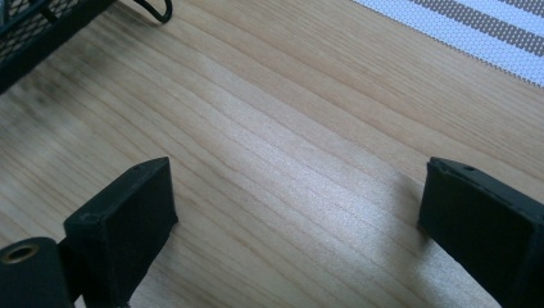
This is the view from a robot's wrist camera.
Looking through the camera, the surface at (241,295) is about 8.8 centimeters away.
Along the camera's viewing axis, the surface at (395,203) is 9.6 centimeters out.
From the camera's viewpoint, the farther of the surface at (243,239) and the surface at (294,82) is the surface at (294,82).
